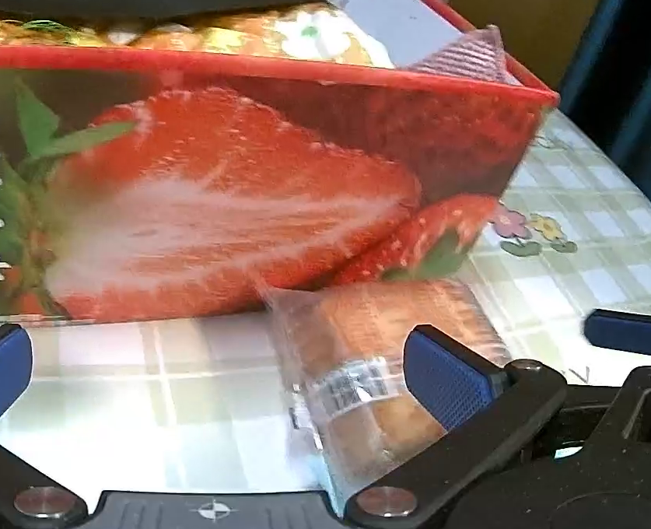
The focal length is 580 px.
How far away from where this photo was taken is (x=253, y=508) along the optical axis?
0.208 feet

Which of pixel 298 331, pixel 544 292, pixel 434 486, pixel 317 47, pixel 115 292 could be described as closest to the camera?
pixel 434 486

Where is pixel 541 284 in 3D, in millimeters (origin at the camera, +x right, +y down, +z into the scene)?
(133, 15, 341)

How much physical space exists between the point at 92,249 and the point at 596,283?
1.028 ft

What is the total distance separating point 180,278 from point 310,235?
5.3cm

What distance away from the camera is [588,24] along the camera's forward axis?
738mm

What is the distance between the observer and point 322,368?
21.8cm

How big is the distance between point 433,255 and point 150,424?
0.15 meters

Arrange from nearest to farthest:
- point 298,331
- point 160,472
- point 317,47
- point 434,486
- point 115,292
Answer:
point 434,486, point 160,472, point 115,292, point 298,331, point 317,47

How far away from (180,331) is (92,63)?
0.12 meters

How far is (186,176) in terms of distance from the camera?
0.18 meters

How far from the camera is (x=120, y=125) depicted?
0.523 ft

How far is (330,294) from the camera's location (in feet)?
0.80

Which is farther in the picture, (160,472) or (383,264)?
(383,264)

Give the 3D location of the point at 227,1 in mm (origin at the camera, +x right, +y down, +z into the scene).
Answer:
(-42, -119, 243)

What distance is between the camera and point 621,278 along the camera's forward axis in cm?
37.6

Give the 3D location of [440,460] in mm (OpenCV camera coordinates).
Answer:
(16, 27, 75)

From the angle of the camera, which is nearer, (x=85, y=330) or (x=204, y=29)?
(x=85, y=330)

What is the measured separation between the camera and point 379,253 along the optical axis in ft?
0.85

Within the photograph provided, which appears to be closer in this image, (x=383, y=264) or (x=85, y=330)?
(x=85, y=330)

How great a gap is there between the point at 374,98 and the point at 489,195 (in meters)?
0.10

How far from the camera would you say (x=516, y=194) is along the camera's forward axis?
417 mm

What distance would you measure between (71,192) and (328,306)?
11.1 cm
